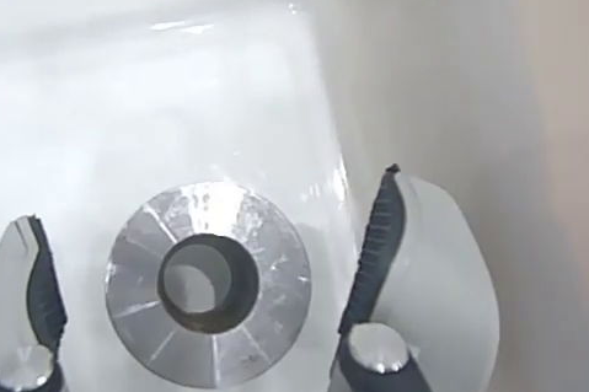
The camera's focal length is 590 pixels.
Let me know the depth of the flat metal disc at (259, 331). (in m) Just the number.
0.107

how wide would u say the flat metal disc at (259, 331) is
(in m) Just the number.
0.039

